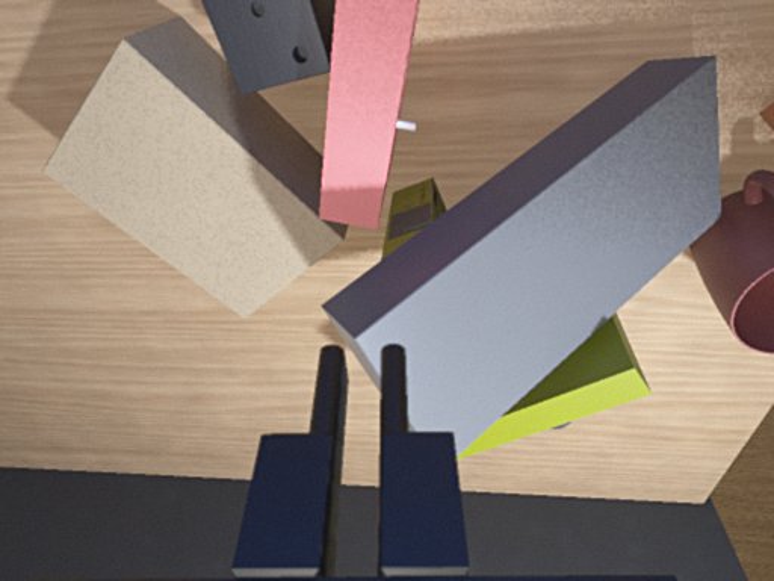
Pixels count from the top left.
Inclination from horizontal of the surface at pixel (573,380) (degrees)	89
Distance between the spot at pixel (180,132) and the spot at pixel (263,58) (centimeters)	7.2
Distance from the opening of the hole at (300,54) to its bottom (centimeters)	1.2
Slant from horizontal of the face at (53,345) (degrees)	0
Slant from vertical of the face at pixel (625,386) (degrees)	90
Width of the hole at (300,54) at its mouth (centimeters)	0.8
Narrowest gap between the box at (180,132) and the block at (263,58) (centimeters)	2.6
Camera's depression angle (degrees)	51
